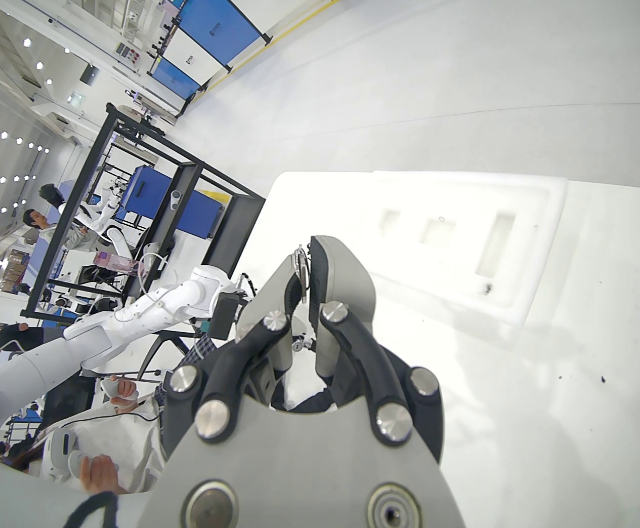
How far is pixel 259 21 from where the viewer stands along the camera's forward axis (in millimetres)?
2760

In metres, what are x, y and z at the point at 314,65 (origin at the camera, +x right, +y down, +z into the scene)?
(-0.054, -1.824, 2.068)

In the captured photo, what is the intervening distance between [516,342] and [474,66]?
142.1 centimetres

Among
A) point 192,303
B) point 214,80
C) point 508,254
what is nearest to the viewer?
point 508,254

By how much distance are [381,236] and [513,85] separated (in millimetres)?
1138

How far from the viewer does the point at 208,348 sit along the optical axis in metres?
0.851

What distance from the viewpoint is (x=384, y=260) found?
0.432m

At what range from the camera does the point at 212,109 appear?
3701 millimetres

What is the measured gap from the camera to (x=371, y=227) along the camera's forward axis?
47.2cm

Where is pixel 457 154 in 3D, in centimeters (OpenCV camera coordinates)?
(60.8, -48.6, 103.2)

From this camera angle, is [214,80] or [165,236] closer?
[165,236]

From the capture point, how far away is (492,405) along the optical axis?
309 millimetres

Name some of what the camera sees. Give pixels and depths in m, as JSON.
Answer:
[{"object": "small metal key", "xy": [298, 264], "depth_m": 0.119}]

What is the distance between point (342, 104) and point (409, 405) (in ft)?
6.444

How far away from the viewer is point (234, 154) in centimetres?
258.4

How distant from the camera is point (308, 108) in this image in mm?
1898

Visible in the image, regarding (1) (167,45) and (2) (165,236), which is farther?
(1) (167,45)

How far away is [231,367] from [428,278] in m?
0.362
